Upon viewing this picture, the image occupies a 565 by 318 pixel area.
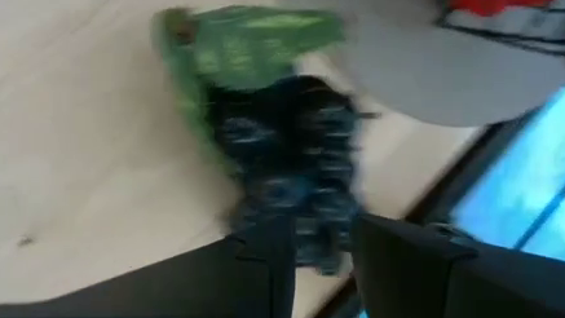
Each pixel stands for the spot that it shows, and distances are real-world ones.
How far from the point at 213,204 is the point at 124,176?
4.2cm

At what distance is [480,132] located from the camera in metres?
0.285

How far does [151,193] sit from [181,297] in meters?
0.129

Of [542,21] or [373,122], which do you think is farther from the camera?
[542,21]

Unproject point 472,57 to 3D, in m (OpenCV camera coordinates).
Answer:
(0.115, -0.061, 0.254)

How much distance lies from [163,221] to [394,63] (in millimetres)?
142

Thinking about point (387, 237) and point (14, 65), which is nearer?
point (387, 237)

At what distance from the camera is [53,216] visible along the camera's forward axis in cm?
14.9

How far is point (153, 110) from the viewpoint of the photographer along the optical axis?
158mm

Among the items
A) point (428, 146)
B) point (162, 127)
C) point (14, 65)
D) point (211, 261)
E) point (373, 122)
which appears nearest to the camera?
point (211, 261)

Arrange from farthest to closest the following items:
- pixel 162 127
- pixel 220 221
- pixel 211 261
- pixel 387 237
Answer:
pixel 220 221, pixel 162 127, pixel 387 237, pixel 211 261

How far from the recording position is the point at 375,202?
246mm

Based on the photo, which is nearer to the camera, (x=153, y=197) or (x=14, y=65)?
(x=14, y=65)

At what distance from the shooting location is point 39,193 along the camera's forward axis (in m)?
0.144

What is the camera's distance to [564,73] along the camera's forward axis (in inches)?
12.32

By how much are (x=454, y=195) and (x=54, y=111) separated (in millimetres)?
234

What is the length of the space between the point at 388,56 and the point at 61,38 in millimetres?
152

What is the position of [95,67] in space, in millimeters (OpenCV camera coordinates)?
(-64, -31, 143)

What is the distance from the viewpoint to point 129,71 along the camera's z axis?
150mm

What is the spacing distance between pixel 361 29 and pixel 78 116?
0.132 meters

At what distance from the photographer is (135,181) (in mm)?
162

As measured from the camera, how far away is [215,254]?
6.5cm

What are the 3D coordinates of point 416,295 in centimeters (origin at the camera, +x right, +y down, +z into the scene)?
(2.3, 2.3, 7.0)
